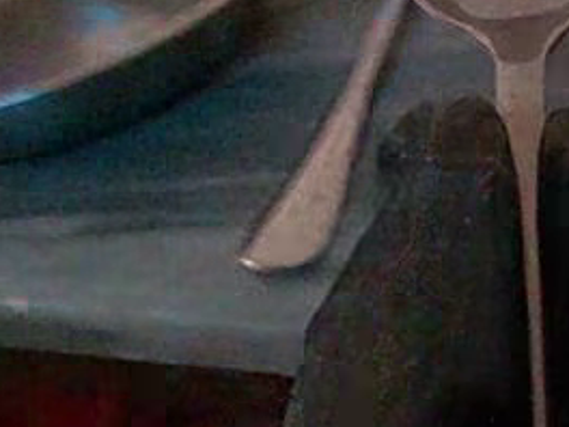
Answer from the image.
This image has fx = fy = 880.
Q: Need depth of the point at column 240, row 361 from the camera. Measure in millimeters.
A: Roughly 164 mm.
Q: What's the camera depth reading for the point at column 20, row 259 (millimeters)?
A: Depth: 202 mm.
Q: How far would I have to move to get from the point at column 542, row 309 to the point at column 264, row 171 in a straight line (millimeters)?
A: ~129 mm
Q: How much farther off is the point at column 257, row 164 than the point at column 542, row 309 (millimeters)?
A: By about 127 mm.
